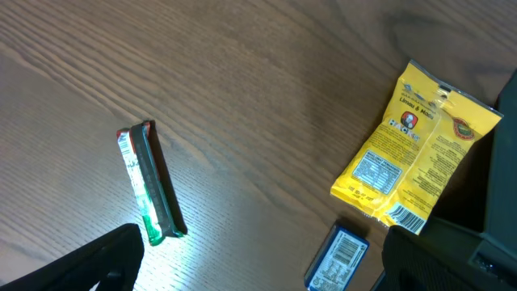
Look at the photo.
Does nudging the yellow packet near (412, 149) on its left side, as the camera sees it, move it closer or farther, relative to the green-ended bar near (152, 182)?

farther

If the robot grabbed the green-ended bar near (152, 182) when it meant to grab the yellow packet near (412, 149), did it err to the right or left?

left

